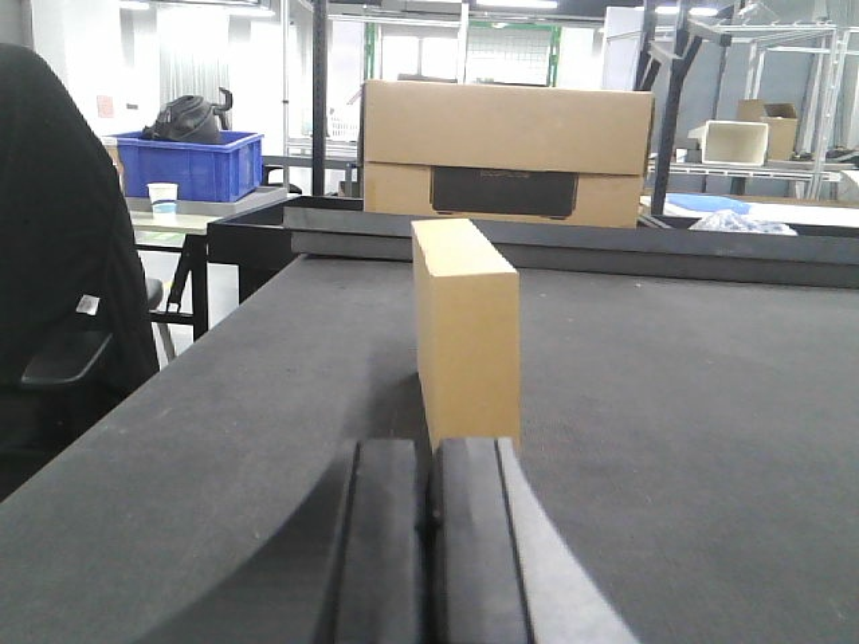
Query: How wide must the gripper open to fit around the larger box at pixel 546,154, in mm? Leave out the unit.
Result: 204
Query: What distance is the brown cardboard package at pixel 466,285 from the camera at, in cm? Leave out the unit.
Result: 38.1
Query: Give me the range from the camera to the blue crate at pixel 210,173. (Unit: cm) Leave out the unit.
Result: 170.7
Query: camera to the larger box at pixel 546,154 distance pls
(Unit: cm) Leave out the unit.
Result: 103.9
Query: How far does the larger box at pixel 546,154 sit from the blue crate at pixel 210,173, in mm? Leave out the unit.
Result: 997
